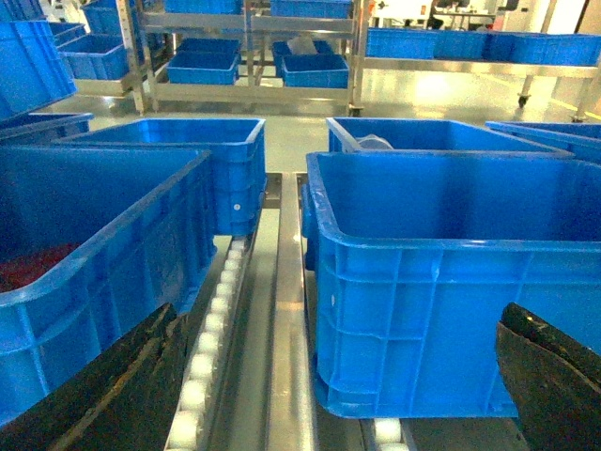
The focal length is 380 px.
| fingertips to the ribbed blue crate at (406, 281) | 17 cm |
